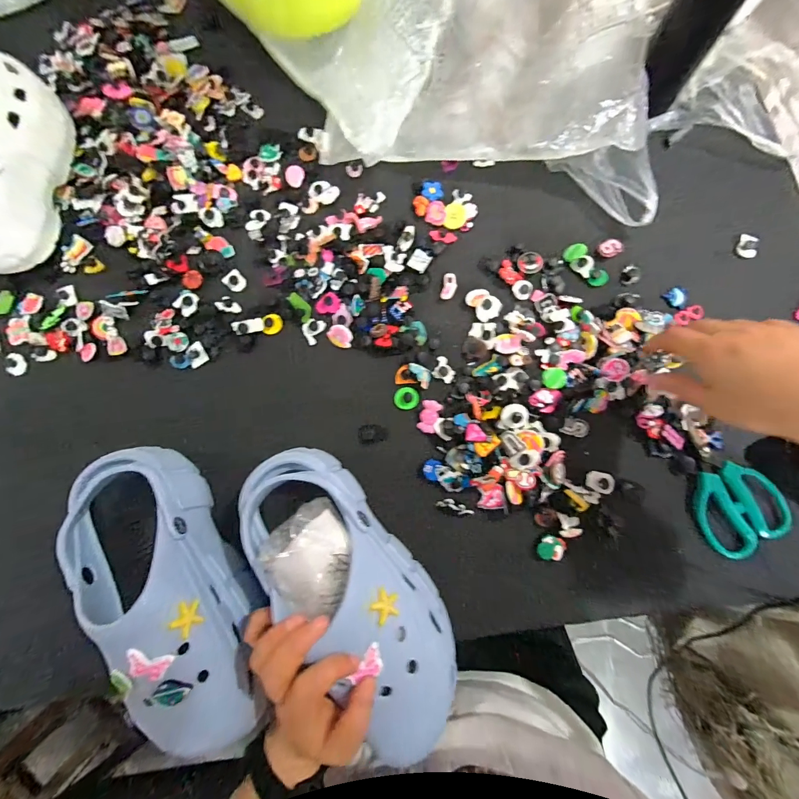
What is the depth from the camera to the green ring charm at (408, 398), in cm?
39.1
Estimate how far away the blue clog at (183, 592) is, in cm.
30.2
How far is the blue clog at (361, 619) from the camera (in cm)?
29.5
